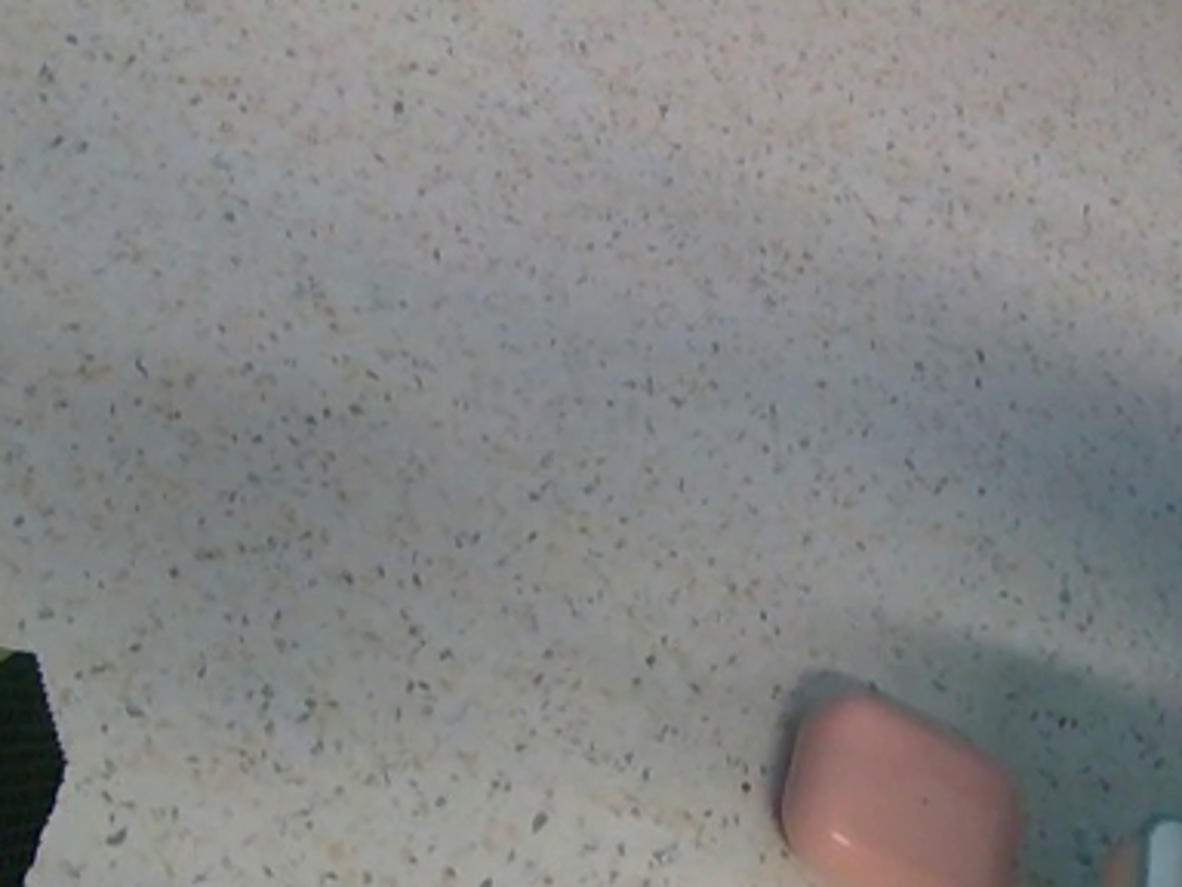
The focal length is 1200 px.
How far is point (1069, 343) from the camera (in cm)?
42.6
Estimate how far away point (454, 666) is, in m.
0.292
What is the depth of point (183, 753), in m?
0.262
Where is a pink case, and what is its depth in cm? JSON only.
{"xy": [900, 808], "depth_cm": 28.7}
